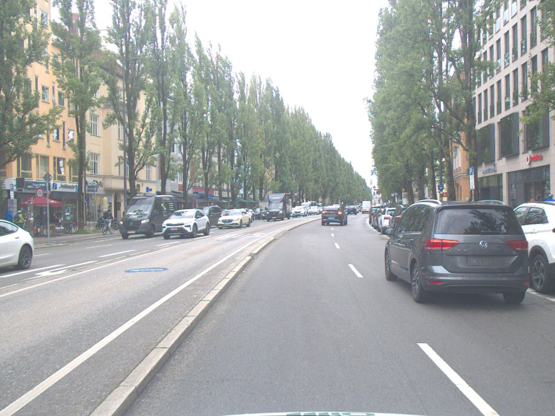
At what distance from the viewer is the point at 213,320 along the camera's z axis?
25.0 feet

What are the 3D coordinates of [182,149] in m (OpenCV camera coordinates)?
(-13.40, -7.85, 80.10)

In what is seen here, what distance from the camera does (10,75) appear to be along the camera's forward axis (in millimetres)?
34839

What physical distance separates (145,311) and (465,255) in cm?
467

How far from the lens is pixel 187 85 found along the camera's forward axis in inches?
2564

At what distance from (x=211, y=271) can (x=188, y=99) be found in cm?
5364

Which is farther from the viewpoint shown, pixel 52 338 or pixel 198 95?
pixel 198 95

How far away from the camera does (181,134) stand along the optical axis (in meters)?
66.9

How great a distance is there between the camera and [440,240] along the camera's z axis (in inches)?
325

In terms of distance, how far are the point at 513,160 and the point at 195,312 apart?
42335 millimetres

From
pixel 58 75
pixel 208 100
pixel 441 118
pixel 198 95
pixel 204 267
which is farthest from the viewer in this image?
pixel 208 100

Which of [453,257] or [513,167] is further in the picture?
[513,167]

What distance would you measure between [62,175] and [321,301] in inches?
1858

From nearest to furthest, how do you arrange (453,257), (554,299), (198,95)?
1. (453,257)
2. (554,299)
3. (198,95)

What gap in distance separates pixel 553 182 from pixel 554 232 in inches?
1207

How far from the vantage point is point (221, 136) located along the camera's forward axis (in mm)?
72272

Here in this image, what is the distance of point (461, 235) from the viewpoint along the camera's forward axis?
814cm

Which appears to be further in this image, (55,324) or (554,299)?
(554,299)

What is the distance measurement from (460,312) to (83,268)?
10326 millimetres

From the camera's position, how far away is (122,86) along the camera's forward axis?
63.4 m

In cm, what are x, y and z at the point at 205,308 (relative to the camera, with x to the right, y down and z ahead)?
(-103, 137, 813)

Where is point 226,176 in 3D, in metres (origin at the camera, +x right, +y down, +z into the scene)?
(-6.71, -3.98, 73.89)

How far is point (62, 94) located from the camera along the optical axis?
5191 centimetres
